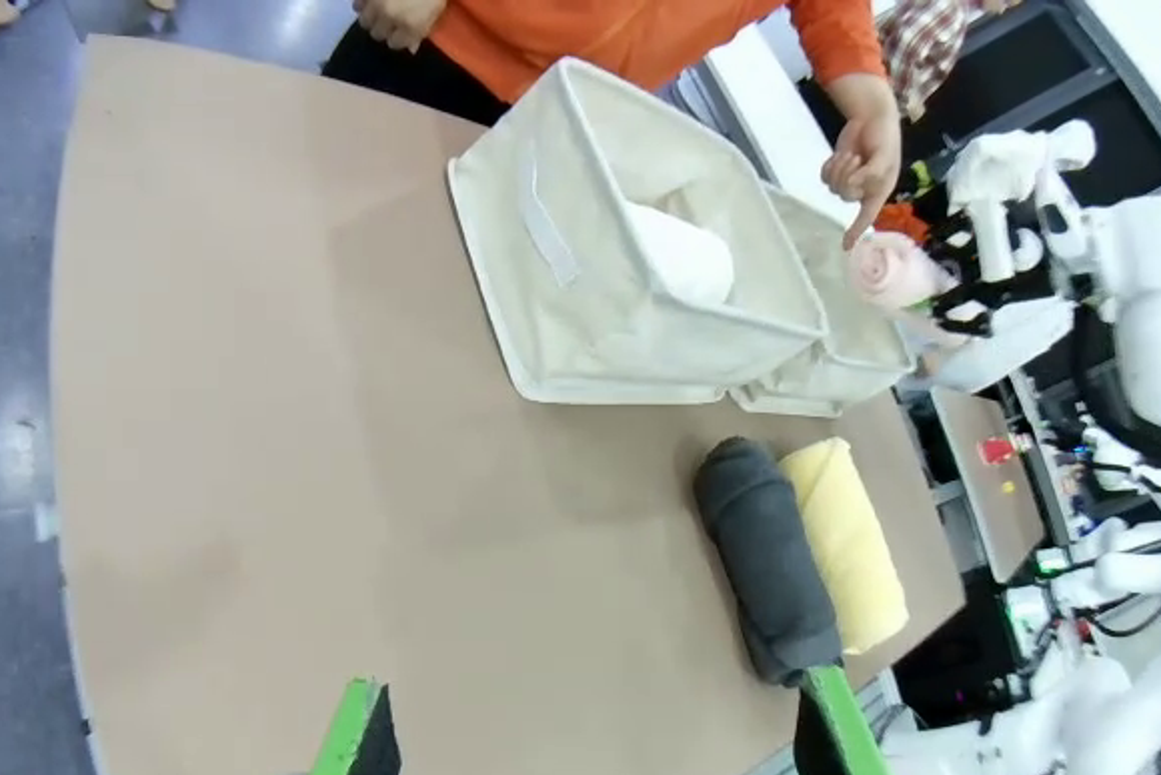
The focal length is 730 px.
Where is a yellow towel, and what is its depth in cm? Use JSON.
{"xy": [841, 525], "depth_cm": 69.2}
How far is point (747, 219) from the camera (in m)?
0.666
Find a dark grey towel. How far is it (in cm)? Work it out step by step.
Location: (743, 495)
Opposite edges: (727, 574), (807, 547)
Apparent size = √((807 − 727)² + (574 − 547)²) = 84 px
Physical size ≈ 6.9 cm
Distance = focal length × physical size ÷ apparent size = 730 × 6.9 ÷ 84 = 60.0 cm
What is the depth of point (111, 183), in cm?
33.0
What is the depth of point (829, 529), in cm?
69.7
